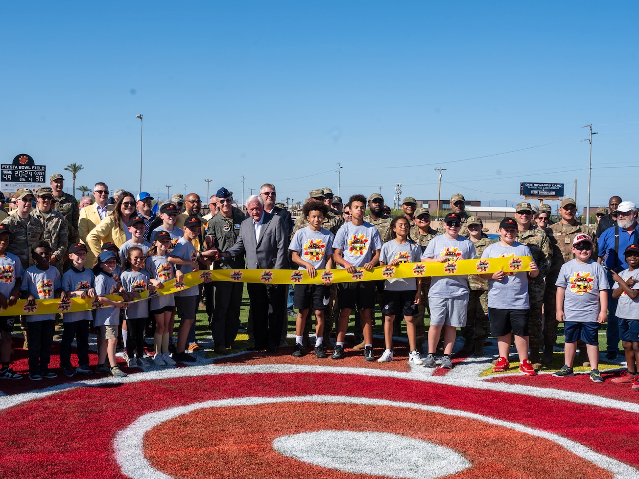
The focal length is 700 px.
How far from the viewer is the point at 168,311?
357 inches

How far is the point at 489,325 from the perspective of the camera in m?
10.6

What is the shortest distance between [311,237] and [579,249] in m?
3.42

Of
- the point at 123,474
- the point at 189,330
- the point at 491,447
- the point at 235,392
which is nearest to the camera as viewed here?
the point at 123,474

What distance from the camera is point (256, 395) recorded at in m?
7.65

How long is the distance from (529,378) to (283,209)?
4.09m

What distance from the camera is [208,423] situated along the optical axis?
21.2 ft

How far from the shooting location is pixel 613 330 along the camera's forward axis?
34.5ft

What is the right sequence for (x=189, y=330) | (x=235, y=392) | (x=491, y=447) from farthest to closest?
(x=189, y=330), (x=235, y=392), (x=491, y=447)

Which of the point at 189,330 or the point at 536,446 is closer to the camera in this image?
the point at 536,446

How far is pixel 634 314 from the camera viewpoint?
28.9 ft

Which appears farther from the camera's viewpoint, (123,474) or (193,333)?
(193,333)

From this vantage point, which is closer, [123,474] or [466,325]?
[123,474]

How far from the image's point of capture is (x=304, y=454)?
5.73 m

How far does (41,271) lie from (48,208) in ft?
5.72

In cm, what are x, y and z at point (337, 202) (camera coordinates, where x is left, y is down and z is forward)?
(-32, -70, 1331)

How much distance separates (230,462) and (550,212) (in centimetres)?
833

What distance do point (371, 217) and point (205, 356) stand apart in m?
3.58

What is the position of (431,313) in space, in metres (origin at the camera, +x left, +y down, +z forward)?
(-1.51, 1.02, 9.72)

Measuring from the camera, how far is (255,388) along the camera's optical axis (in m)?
7.97

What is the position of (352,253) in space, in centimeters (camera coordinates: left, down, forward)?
(-44, 19, 975)

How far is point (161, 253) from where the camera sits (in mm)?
9023

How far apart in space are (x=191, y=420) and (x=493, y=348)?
6.08 meters
